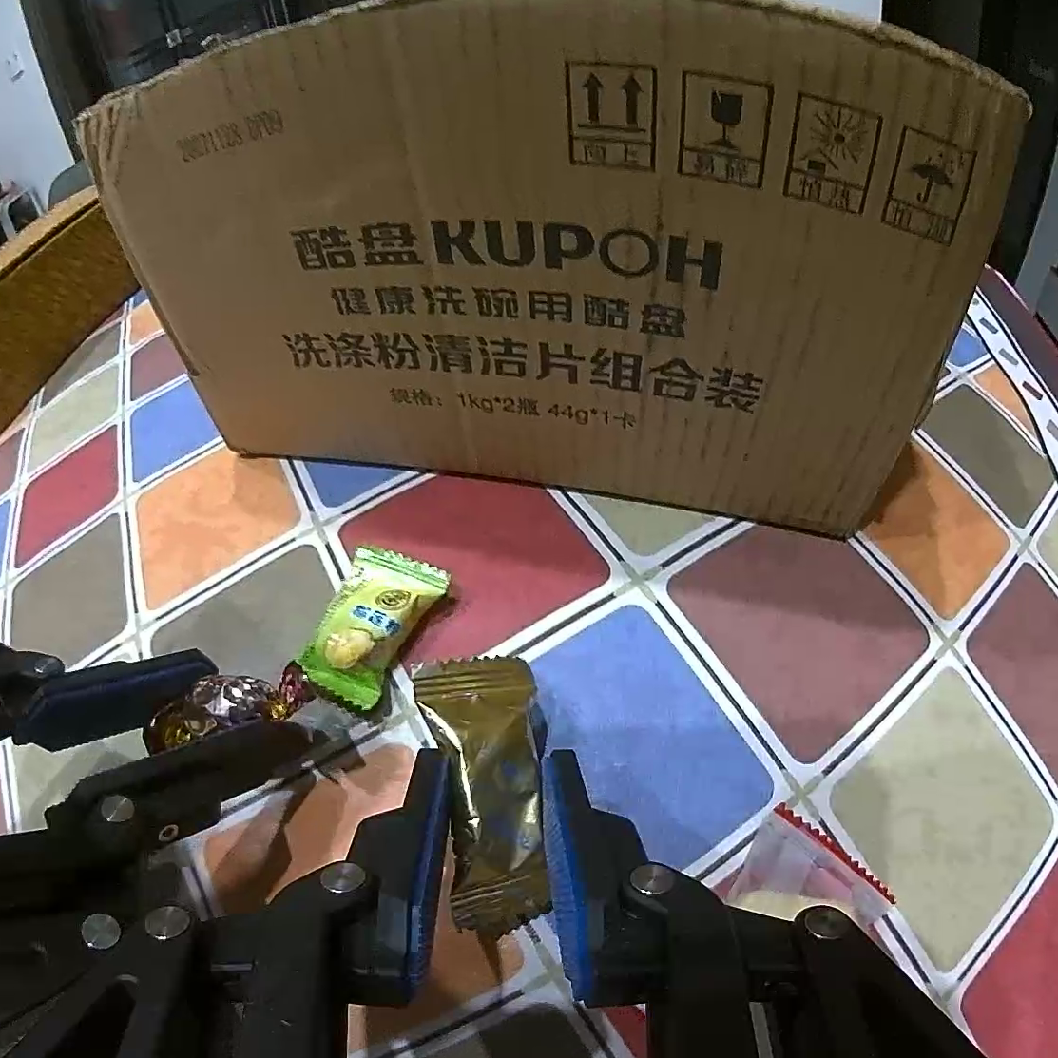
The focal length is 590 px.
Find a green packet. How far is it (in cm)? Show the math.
Position in the image: (388, 591)
Edge pixels: (330, 603), (403, 642)
Size in pixels = √((403 - 330)² + (642 - 603)²) = 83 px
Physical size ≈ 2.3 cm
Depth = focal length · physical size / size in pixels = 590 · 2.3 / 83 = 16.3 cm
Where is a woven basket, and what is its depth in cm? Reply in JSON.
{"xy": [34, 303], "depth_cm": 26.2}
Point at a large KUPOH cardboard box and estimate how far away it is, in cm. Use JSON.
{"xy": [667, 243], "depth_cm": 10.1}
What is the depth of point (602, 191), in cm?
9.4
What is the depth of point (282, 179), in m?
0.103
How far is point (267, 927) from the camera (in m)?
0.062
